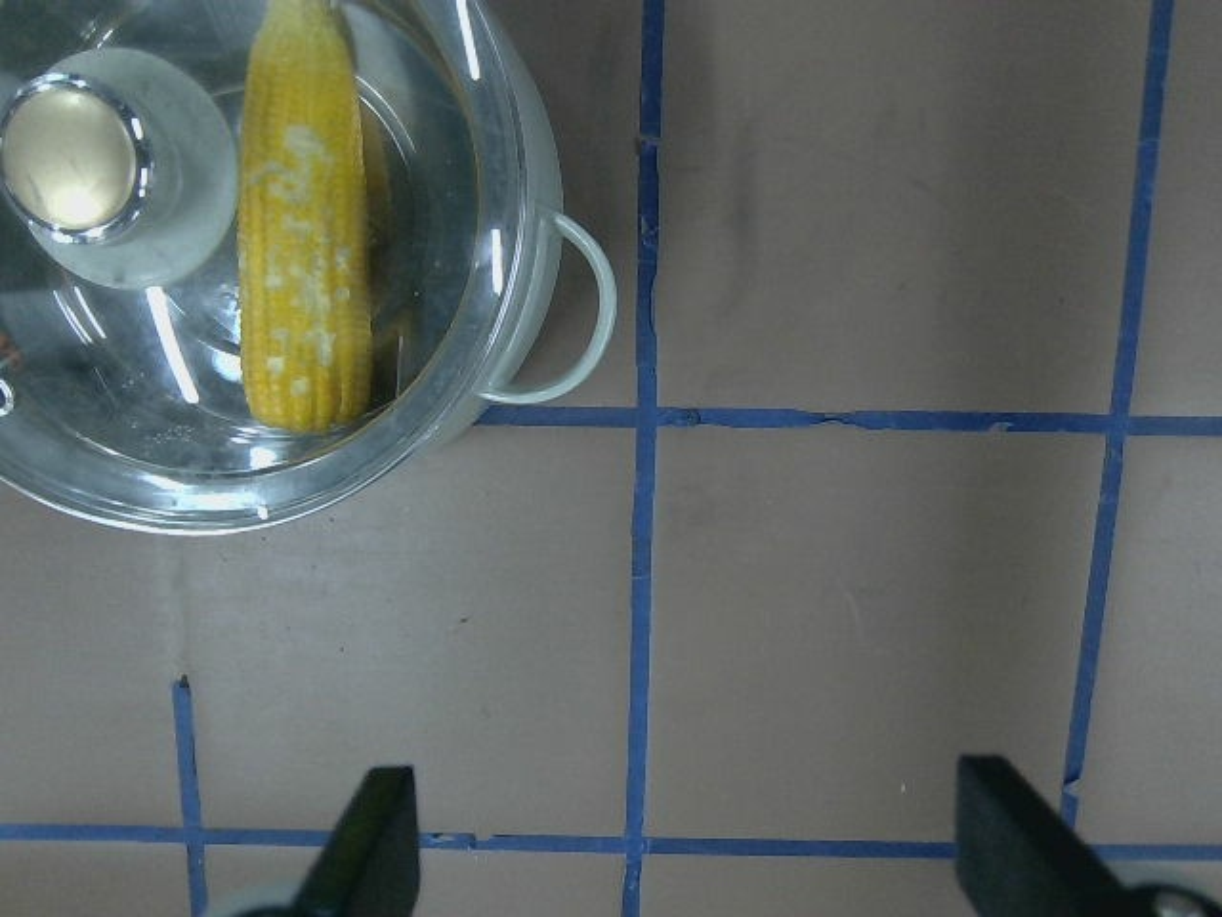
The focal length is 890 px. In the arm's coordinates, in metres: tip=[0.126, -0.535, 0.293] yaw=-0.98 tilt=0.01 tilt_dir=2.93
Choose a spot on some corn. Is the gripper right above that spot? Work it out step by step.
Corn: at (308, 268)
Going straight down, the gripper lands at: (646, 501)
Gap right in the picture ≈ -0.131 m
Gap up in the picture ≈ 0.112 m
Picture right, in the arm's axes = (cos(yaw), sin(yaw)) = (cos(-0.98), sin(-0.98)) = (0.557, -0.830)
Picture up, in the arm's axes = (-sin(yaw), cos(yaw)) = (0.830, 0.557)
Move = gap right × picture right + gap up × picture up = -0.131 × (0.557, -0.830) + 0.112 × (0.830, 0.557) = (0.020, 0.171) m
Target = tip + move = (0.126, -0.535) + (0.020, 0.171) = (0.146, -0.364) m
Length of the move = √(0.020² + 0.171²) = 0.172 m
Lined up (within 0.02 m)? 0.172 ≥ 0.02, so no
